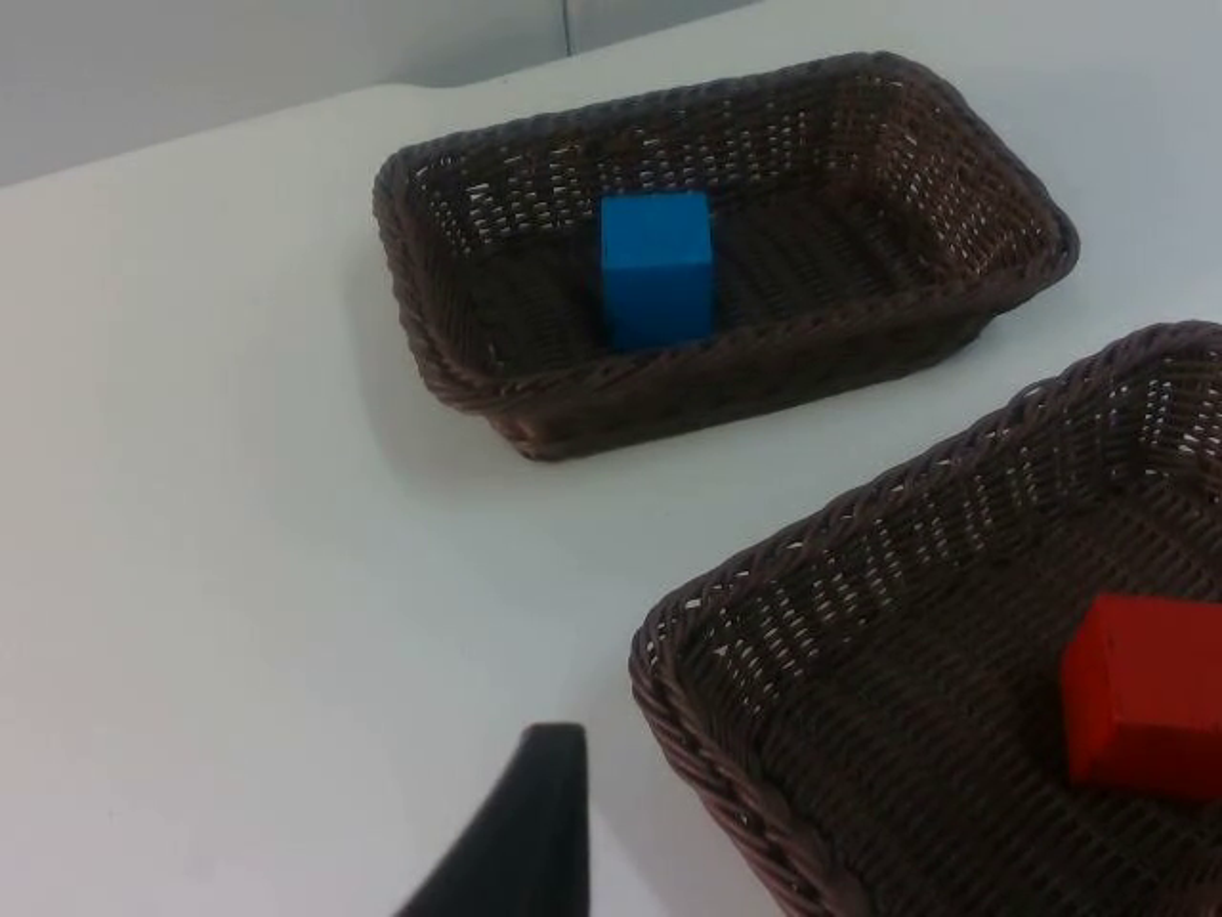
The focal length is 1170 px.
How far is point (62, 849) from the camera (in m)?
0.423
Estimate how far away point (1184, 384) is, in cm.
47.8
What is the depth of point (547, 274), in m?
0.597
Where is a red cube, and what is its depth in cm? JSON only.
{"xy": [1142, 692], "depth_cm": 37.5}
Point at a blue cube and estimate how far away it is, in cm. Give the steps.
Position in the image: (657, 268)
Edge pixels: (602, 274), (715, 268)
Size in pixels = √((715 − 602)² + (274 − 268)²) = 113 px
True size ≈ 5.0 cm
Distance = focal length × true size ÷ size in pixels = 1170 × 5.0 ÷ 113 = 51.8 cm
